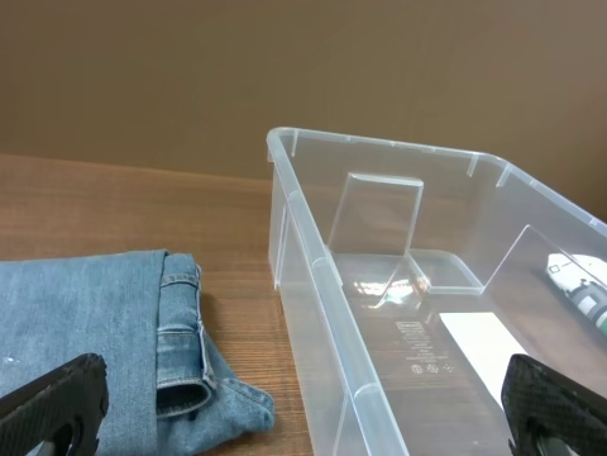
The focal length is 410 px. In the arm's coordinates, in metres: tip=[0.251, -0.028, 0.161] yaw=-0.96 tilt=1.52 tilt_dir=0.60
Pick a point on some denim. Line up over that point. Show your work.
Denim: at (1, 318)
Going straight down, the gripper lands: below the image
Error right in the image ≈ -0.173 m
Error up in the image ≈ 0.132 m
Image right, in the arm's axes = (cos(yaw), sin(yaw)) = (cos(-0.96), sin(-0.96)) = (0.574, -0.819)
Image up, in the arm's axes = (-sin(yaw), cos(yaw)) = (0.819, 0.574)
Move = error right * image right + error up * image up = -0.173 * (0.574, -0.819) + 0.132 * (0.819, 0.574) = (0.009, 0.217) m
Goal = tip + move = (0.251, -0.028) + (0.009, 0.217) = (0.260, 0.189) m
Length of the move = sqrt(0.009^2 + 0.217^2) = 0.217 m
Lined up already (within 0.02 m)? 0.217 >= 0.02, so no
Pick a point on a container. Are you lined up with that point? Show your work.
Container: at (426, 240)
Going straight down, the gripper lands: below the image
Error right in the image ≈ 0.173 m
Error up in the image ≈ 0.360 m
Image right, in the arm's axes = (cos(yaw), sin(yaw)) = (cos(-0.96), sin(-0.96)) = (0.574, -0.819)
Image up, in the arm's axes = (-sin(yaw), cos(yaw)) = (0.819, 0.574)
Move = error right * image right + error up * image up = 0.173 * (0.574, -0.819) + 0.360 * (0.819, 0.574) = (0.394, 0.065) m
Goal = tip + move = (0.251, -0.028) + (0.394, 0.065) = (0.645, 0.037) m
Length of the move = sqrt(0.394^2 + 0.065^2) = 0.399 m
Lined up (within 0.02 m)? 0.399 >= 0.02, so no
